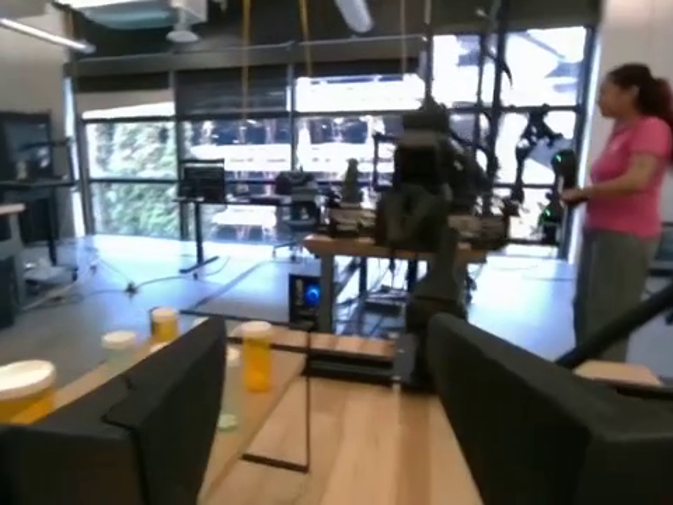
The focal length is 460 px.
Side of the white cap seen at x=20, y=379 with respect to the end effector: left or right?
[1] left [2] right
1
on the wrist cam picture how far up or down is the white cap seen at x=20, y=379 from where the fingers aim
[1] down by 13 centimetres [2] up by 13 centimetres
1
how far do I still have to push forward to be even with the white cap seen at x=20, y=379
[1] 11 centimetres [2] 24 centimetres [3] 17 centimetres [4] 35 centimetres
3
